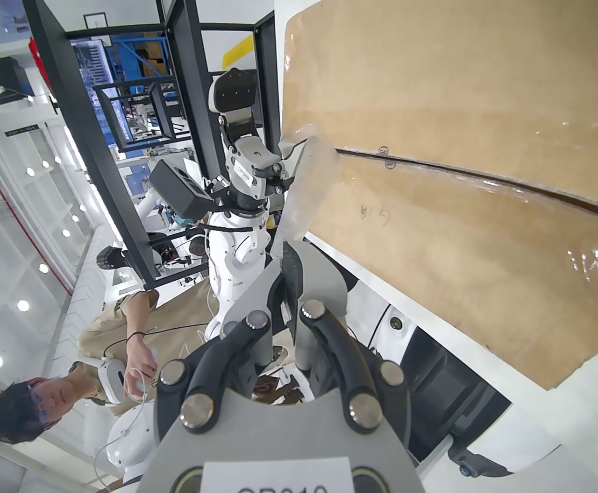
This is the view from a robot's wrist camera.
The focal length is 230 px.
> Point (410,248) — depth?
19.0 cm
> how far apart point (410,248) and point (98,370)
102.5 cm
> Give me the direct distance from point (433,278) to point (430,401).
82.6 cm
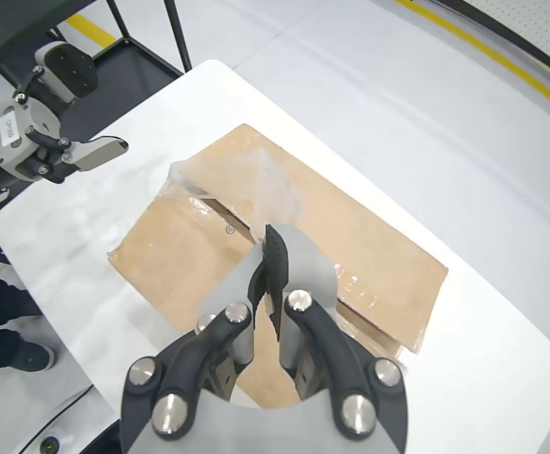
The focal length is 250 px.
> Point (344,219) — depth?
30.2 cm
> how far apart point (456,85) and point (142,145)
179.7 cm
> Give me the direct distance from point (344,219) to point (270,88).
133.8 cm
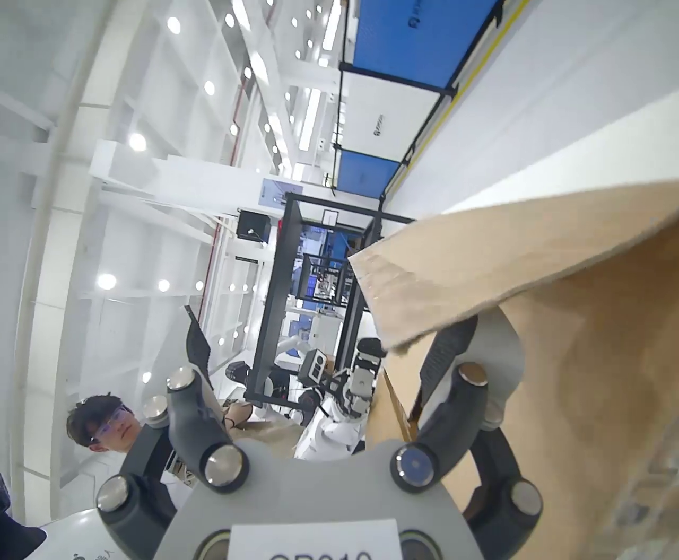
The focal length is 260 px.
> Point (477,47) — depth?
190.7 cm
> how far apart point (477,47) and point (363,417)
287.0 cm
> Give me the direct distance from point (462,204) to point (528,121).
126.6 cm
